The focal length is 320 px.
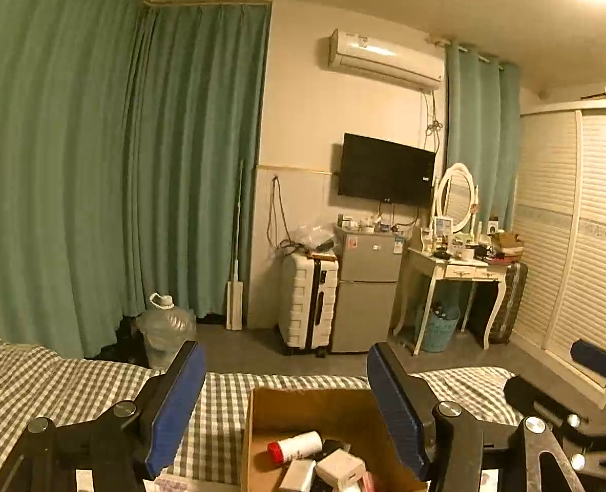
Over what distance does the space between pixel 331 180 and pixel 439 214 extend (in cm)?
86.6

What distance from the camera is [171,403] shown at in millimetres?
77

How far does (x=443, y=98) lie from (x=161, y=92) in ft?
7.094

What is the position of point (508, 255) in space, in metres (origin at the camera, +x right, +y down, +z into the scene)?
(1.576, 0.043, 2.051)

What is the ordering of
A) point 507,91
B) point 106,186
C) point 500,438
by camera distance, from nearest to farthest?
point 500,438, point 106,186, point 507,91

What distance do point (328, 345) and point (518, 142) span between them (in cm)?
243.8

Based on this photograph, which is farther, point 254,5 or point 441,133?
point 441,133

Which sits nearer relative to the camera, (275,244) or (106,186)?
(106,186)

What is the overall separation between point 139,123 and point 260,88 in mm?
875

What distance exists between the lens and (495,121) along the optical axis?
2.203 metres

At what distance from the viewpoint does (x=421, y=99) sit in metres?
2.176

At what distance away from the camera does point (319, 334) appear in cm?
193.2

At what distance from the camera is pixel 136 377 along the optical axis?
509 millimetres

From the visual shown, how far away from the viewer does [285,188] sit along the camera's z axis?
2148mm

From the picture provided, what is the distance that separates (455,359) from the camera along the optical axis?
1.982 meters

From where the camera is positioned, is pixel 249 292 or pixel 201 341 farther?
pixel 249 292

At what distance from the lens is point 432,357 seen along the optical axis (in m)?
2.007

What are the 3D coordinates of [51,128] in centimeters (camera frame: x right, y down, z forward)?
(-104.8, -52.6, 95.7)

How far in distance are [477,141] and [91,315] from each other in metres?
2.972

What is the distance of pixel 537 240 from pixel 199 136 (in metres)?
2.751

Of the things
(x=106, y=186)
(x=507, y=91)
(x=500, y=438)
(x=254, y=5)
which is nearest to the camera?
(x=500, y=438)

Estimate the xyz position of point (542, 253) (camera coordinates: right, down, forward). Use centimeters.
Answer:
(196.8, 1.9, 203.9)

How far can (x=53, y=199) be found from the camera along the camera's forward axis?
1.046 metres
